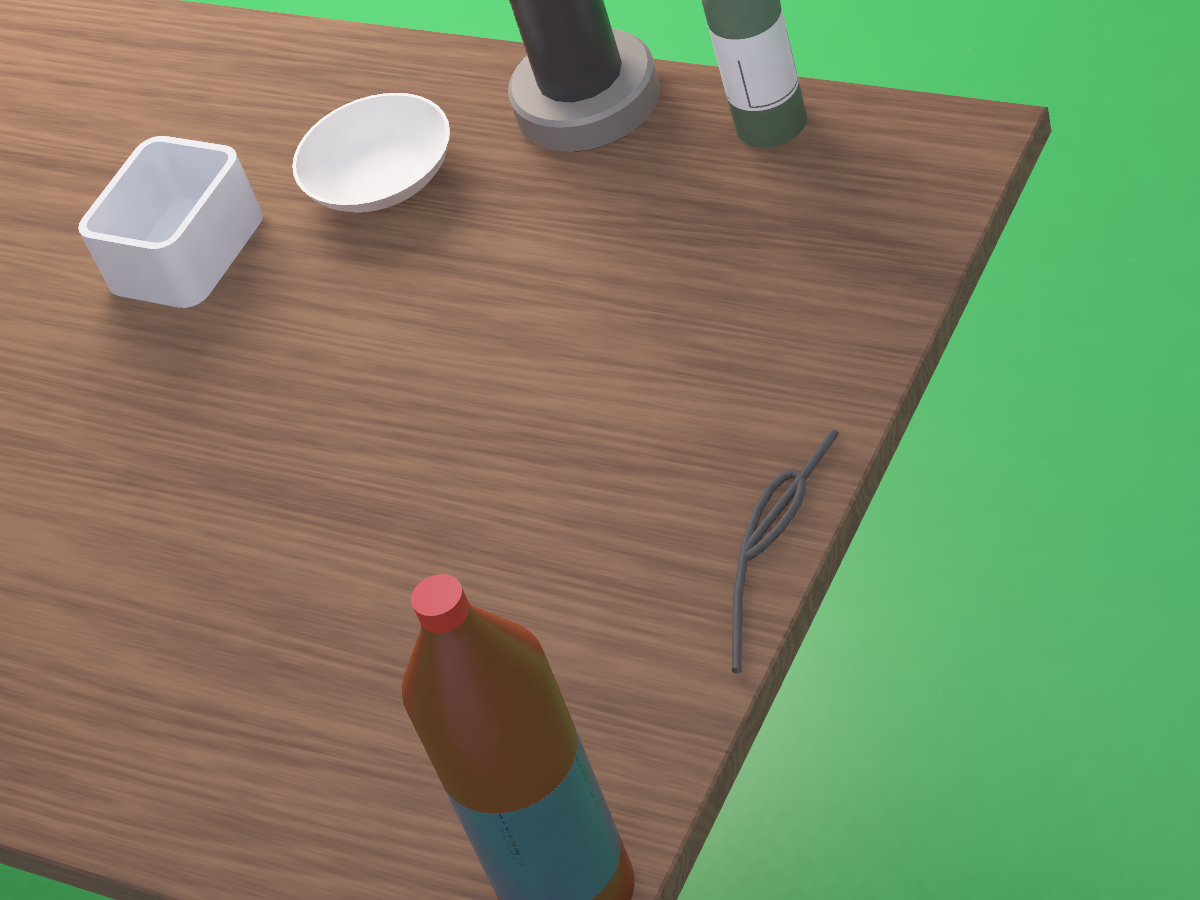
**Question:** What depth would a depth sensor at the camera report for the bin at (160,211)? Answer in a sentence.
**Answer:** The camera is 2.27 m from the bin at (160,211).

**Question:** For this image, is the camera closer to the bowl at (372,152) or not, when compared with the bottle at (509,753)?
**Answer:** No.

**Question:** What's the z-distance of the spot at (511,29) from the camera? Tell me briefly.
**Answer:** 3.38 m or so.

